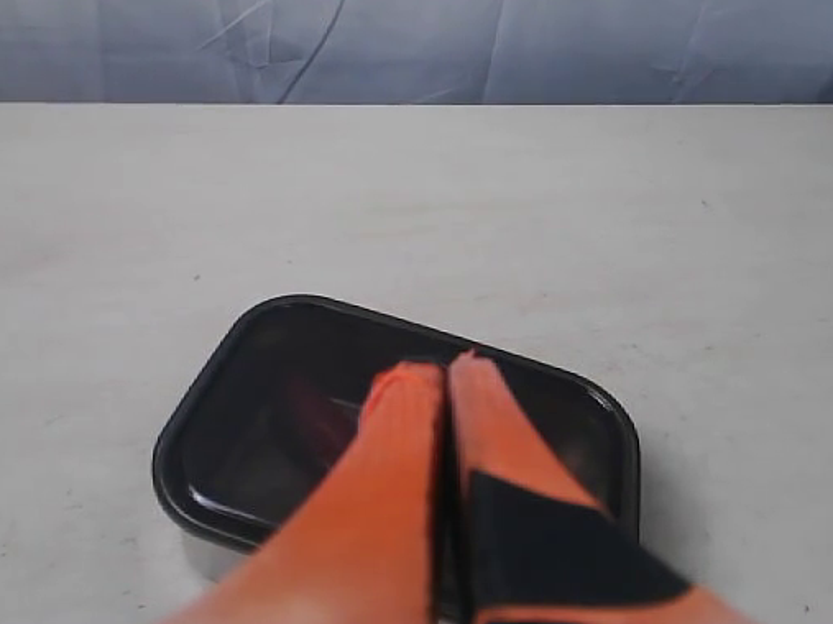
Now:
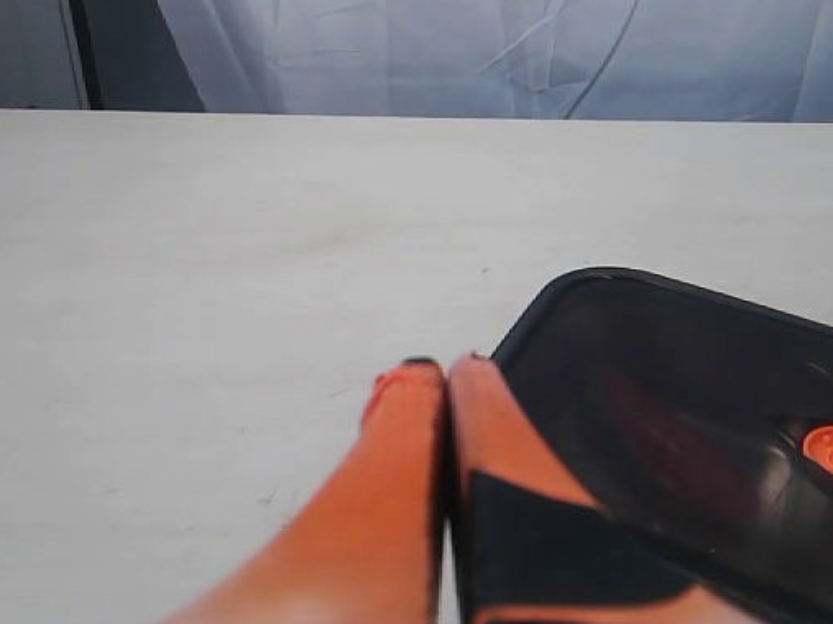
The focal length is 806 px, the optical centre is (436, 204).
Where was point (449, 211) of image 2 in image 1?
[164, 214]
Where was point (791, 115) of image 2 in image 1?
[481, 93]
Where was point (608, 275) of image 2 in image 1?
[288, 303]
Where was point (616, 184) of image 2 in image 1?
[324, 176]
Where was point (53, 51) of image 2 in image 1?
out of view
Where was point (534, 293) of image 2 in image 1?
[242, 297]
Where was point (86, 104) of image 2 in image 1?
out of view
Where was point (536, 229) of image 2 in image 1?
[247, 229]
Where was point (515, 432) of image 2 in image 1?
on the gripper
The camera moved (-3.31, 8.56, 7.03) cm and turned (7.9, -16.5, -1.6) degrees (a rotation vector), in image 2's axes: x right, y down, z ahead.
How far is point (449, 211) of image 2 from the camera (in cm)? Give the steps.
In image 1: (164, 214)
Lens distortion: small
Corrected for the turn = (164, 214) rotated by (-7.9, 16.5, 1.6) degrees = (403, 319)
Parallax in y = 319 - 211 = 108 px
Pixels from centre = 319 - 204 = 115 px
Depth = (focal length * move down - pixels from centre * move ahead) / parallax = (806 * 8.56 - 115 * 7.03) / 108 = (6899.36 - 808.45) / 108 = 6090.91 / 108 = 56.4 cm
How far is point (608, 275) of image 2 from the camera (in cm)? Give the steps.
In image 1: (288, 303)
Lens distortion: small
Corrected for the turn = (288, 303) rotated by (-7.9, 16.5, 1.6) degrees = (517, 416)
Parallax in y = 416 - 275 = 141 px
Pixels from centre = 416 - 204 = 212 px
Depth = (focal length * move down - pixels from centre * move ahead) / parallax = (806 * 8.56 - 212 * 7.03) / 141 = (6899.36 - 1490.36) / 141 = 5409 / 141 = 38.4 cm
